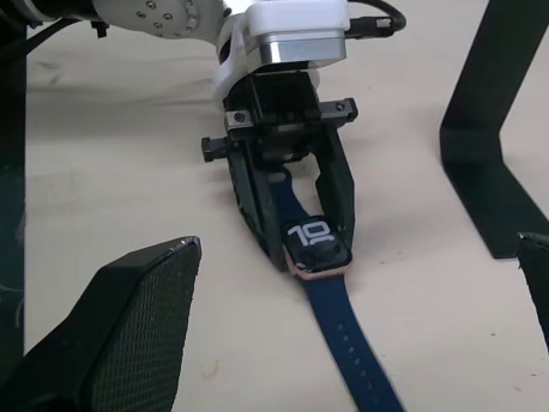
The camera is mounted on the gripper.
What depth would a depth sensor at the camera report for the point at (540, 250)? 9.0 cm.
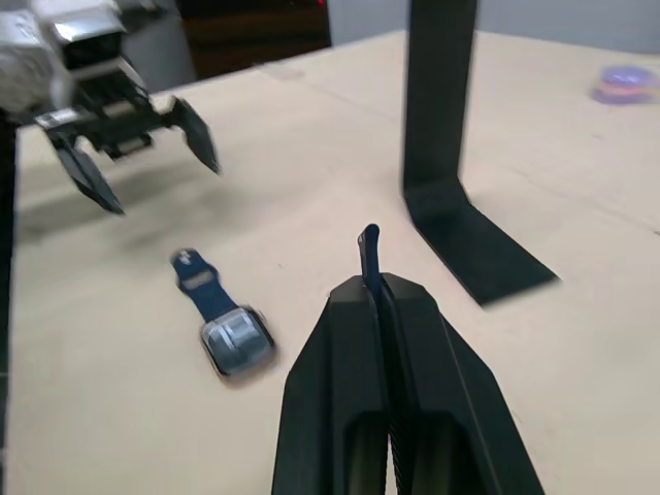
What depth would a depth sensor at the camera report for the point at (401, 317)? 7.2 cm.
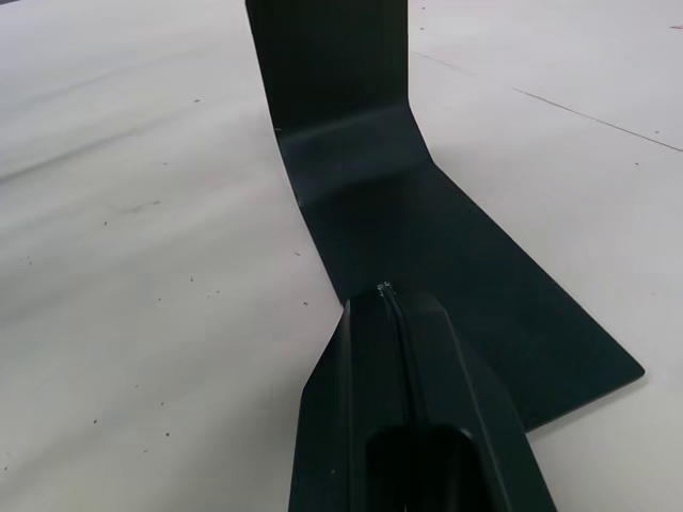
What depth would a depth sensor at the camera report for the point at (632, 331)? 9.7 cm.
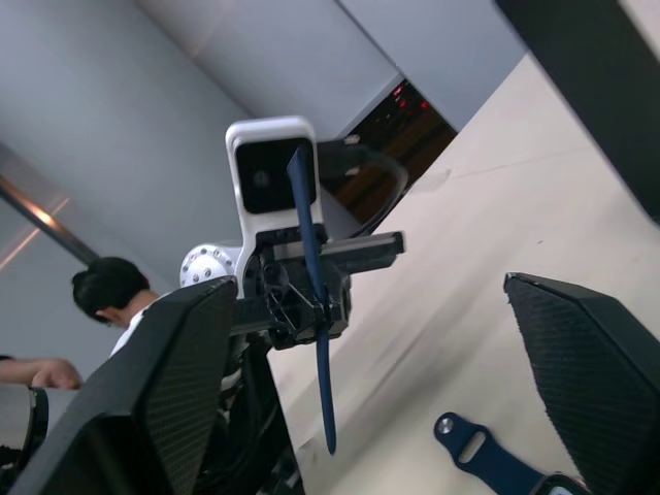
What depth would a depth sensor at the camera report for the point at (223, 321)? 9.4 cm.
